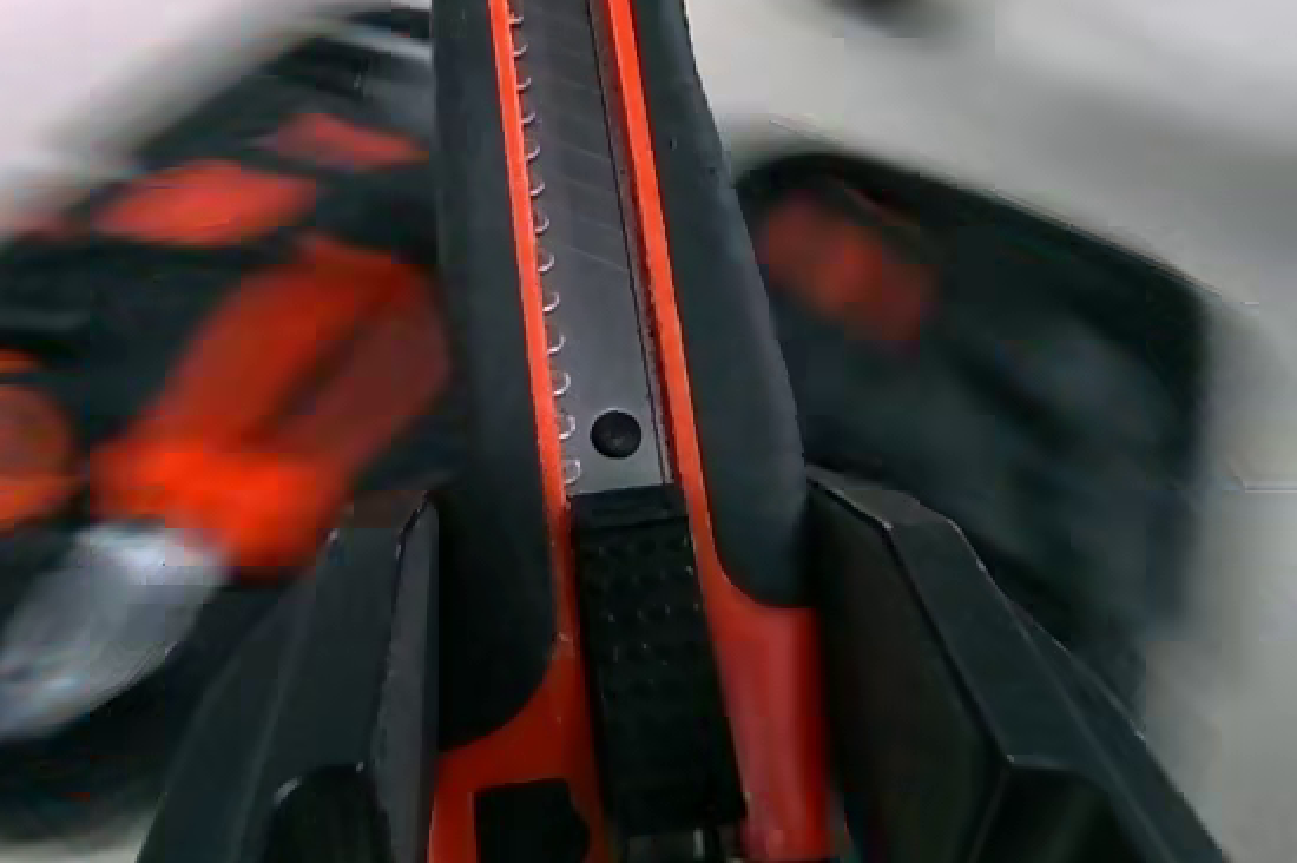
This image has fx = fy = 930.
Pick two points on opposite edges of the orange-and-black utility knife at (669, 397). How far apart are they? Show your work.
True size ≈ 3.3 cm
Endpoints: (465, 397), (791, 397)
Size in pixels = 791 - 465 = 326 px
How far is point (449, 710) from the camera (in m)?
0.084
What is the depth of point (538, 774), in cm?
8.2
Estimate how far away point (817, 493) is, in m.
0.090
